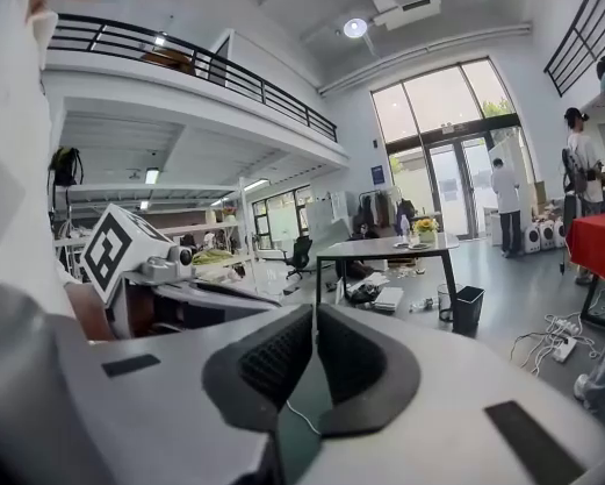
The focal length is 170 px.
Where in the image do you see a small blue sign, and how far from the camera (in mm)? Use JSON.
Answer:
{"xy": [376, 172], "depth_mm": 4006}

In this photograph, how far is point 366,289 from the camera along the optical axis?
2029 millimetres

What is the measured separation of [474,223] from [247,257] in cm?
479.3

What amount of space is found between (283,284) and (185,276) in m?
3.87

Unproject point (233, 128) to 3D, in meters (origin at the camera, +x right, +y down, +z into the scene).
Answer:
(-0.918, -1.446, 1.911)

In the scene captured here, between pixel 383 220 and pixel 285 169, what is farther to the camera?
pixel 285 169

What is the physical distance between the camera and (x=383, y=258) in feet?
3.86

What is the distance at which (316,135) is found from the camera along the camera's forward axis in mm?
3190

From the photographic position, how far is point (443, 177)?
3.28 m

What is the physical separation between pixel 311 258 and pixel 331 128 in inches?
148.06

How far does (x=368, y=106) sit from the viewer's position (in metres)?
3.67

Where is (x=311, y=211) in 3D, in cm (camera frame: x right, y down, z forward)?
(26.7, -90.9, 500.5)

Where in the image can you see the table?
[389,248]

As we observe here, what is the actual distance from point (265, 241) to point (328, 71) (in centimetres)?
638.3

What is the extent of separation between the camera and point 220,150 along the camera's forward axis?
9.635 feet

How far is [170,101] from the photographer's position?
122.4cm

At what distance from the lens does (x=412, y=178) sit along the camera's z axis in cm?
375.5

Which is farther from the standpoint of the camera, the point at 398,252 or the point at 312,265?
the point at 312,265

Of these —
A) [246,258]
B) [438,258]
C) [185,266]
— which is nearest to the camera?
[185,266]
